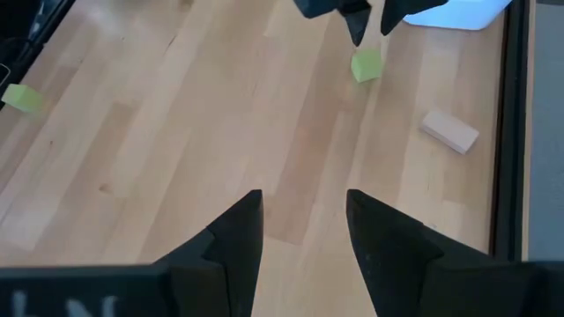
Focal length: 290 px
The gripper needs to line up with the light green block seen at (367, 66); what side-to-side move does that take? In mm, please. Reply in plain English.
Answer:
107 mm to the right, roughly.
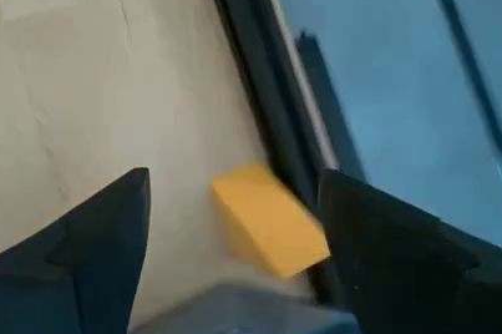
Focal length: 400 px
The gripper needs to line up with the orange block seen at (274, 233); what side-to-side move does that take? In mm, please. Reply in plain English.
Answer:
26 mm to the right, roughly.
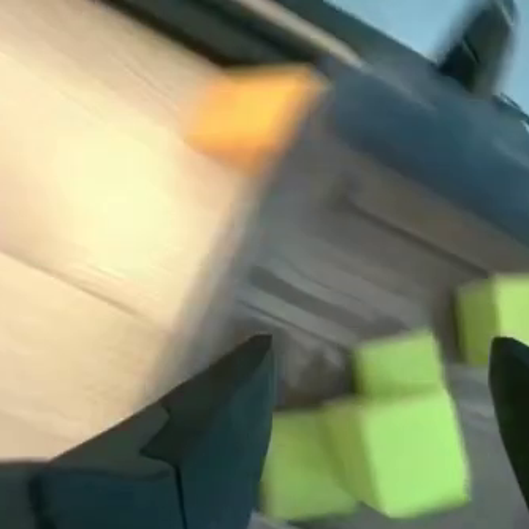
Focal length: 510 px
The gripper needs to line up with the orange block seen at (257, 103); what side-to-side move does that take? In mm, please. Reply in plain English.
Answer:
38 mm to the left, roughly.
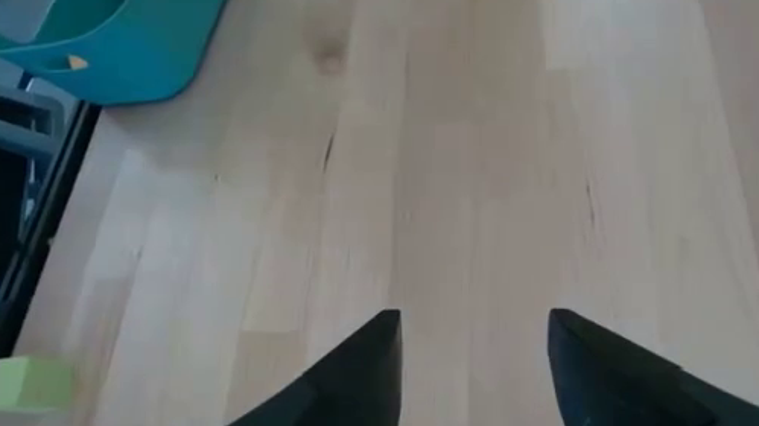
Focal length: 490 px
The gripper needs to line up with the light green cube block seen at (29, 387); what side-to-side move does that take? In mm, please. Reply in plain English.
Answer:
256 mm to the left, roughly.
